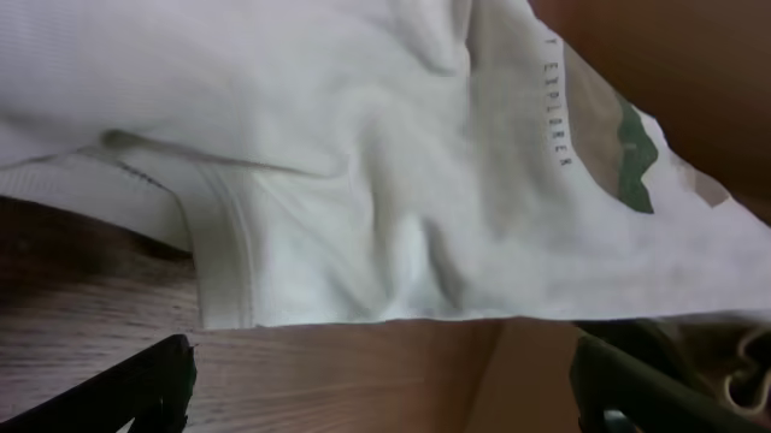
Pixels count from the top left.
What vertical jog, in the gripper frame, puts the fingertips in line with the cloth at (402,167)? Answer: Up 2.9 centimeters
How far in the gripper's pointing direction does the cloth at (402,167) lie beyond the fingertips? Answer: Approx. 5.5 centimeters
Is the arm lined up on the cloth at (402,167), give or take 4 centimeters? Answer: Yep
